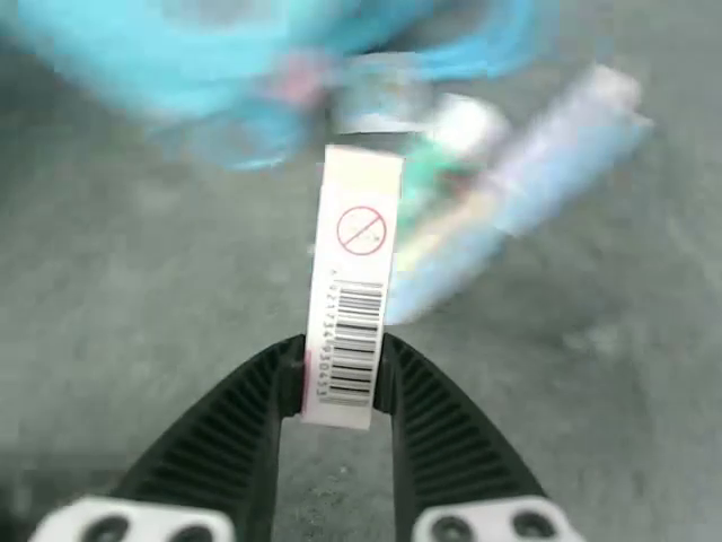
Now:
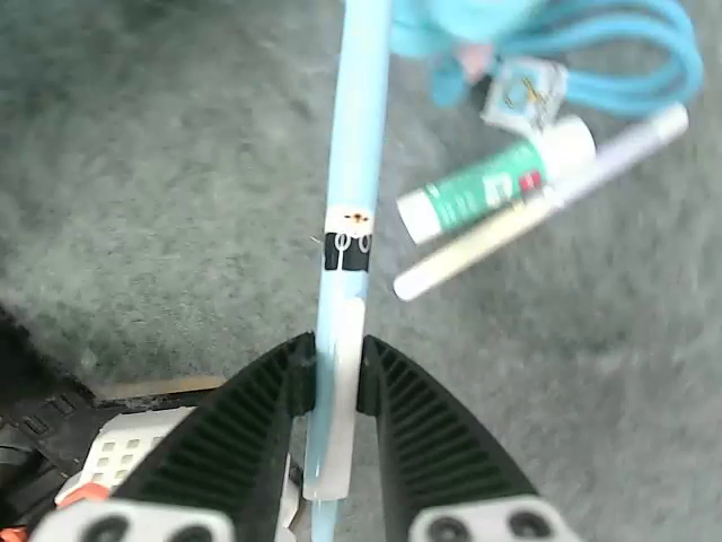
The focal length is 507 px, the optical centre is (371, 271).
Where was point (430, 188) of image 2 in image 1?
hidden
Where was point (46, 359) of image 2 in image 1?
out of view
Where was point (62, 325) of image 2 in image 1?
out of view
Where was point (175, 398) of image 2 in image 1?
hidden
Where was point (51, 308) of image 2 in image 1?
out of view
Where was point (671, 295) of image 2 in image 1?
[652, 257]
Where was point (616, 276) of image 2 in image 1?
[583, 252]
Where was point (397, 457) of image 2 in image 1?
on the gripper
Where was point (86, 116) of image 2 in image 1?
out of view
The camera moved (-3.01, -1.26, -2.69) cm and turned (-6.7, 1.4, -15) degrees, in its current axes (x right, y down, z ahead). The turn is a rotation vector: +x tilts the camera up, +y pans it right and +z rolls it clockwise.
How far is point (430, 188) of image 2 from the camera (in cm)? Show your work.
Same point in image 1: hidden, so can't triangulate
Estimated depth ≈ 21.9 cm
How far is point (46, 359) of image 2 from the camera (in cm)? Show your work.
Same point in image 1: out of view, so can't triangulate
Estimated depth ≈ 23.7 cm
